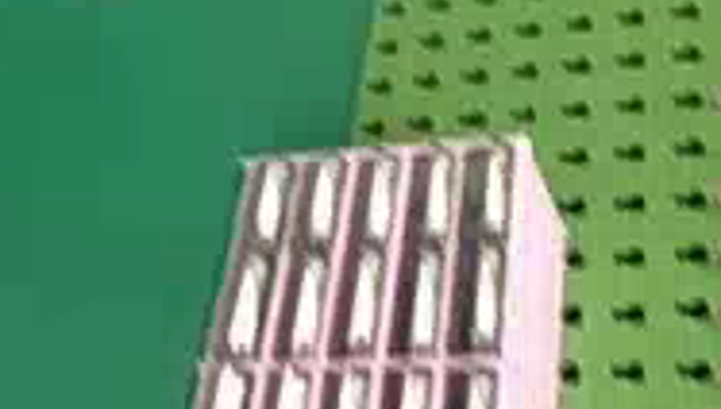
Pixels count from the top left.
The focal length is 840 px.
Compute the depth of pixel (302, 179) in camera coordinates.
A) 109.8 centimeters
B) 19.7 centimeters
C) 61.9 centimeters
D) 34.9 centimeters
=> C)
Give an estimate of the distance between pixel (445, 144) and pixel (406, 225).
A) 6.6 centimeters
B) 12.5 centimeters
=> A)
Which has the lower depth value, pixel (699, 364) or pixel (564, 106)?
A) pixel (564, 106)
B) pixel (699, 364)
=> B)
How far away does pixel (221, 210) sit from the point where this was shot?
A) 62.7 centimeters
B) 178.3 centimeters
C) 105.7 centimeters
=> A)
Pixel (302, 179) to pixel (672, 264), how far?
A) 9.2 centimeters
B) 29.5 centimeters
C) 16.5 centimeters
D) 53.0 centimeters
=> B)
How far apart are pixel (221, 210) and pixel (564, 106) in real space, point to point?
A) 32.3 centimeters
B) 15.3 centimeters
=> A)
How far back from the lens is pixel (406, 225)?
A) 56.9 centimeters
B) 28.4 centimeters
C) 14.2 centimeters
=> A)
